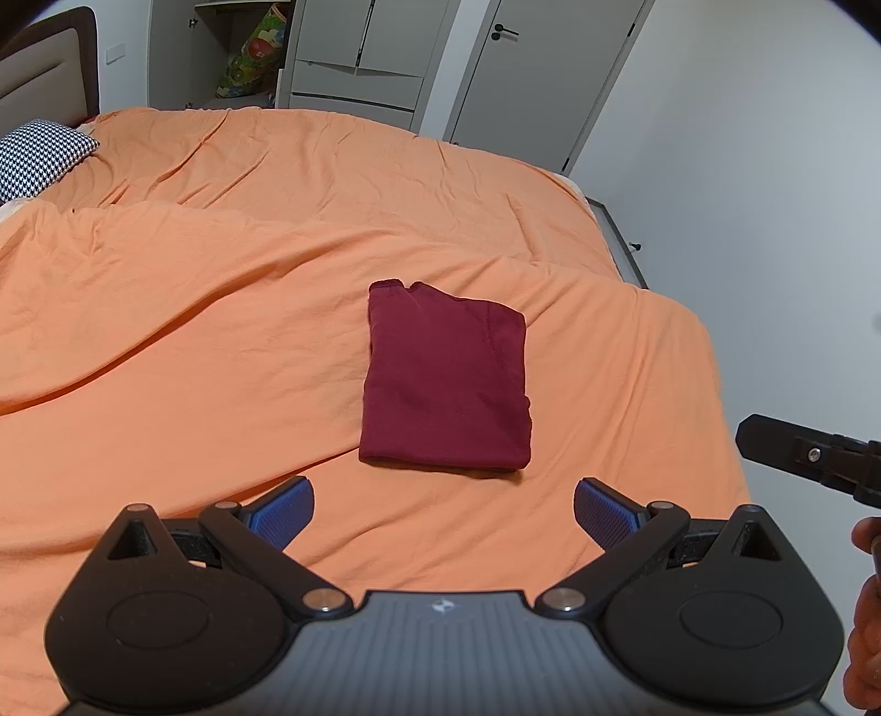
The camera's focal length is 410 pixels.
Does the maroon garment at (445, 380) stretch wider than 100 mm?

Yes

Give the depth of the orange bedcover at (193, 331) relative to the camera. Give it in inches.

17.6 in, roughly.

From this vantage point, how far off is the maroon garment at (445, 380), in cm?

About 49.5 cm from the camera.

